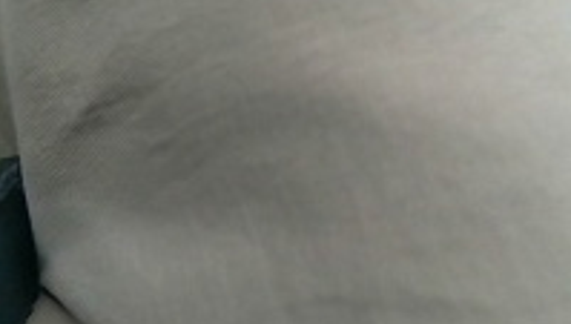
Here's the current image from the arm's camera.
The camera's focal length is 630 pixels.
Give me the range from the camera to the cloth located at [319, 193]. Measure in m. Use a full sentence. The z-distance from the camera to the cloth located at [319, 193] is 0.062 meters.
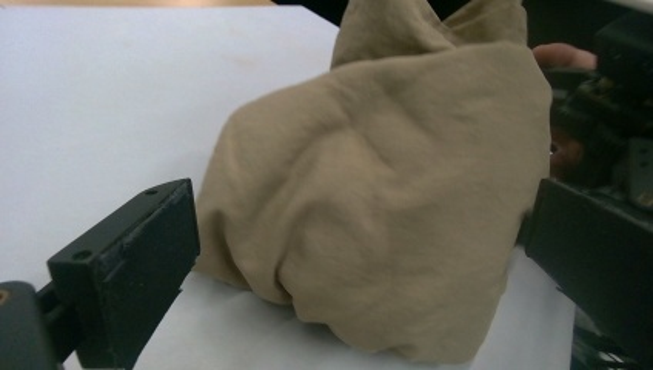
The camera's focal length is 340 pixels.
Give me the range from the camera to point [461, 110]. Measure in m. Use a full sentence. The z-distance from the camera to point [461, 110] is 0.135 meters.
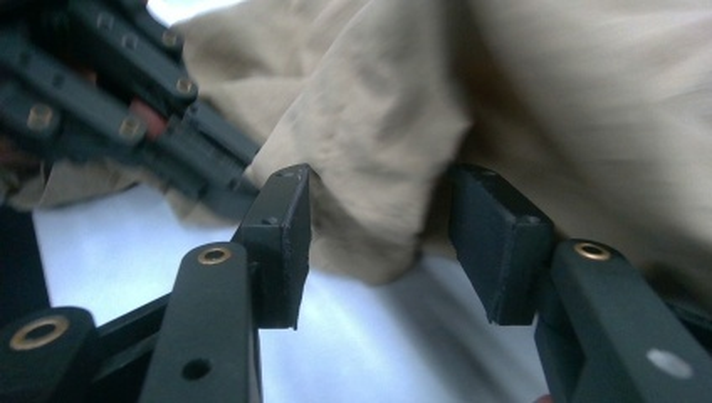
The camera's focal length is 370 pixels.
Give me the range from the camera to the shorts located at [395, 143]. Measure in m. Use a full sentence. The z-distance from the camera to the shorts located at [395, 143] is 0.097 meters.
